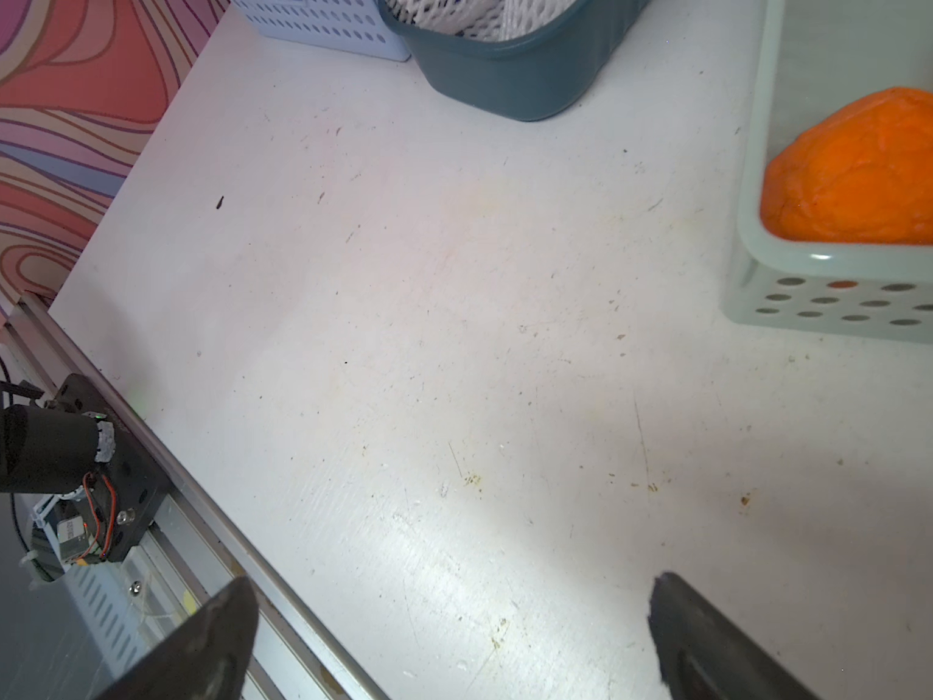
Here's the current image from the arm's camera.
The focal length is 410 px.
### How should the gripper move laterally to back off from the basket at <840, 49>: to the right or to the left?
left

### As pictured, are the gripper fingers to the right or the left of the orange at <881, 173>?
left

### Would you say the basket at <840, 49> is closer to the viewer than the orange at <881, 173>, or farther from the viewer?
farther

### To put the basket at <840, 49> at the orange at <881, 173>, which way in the frame must it move? Answer with up or down.
down

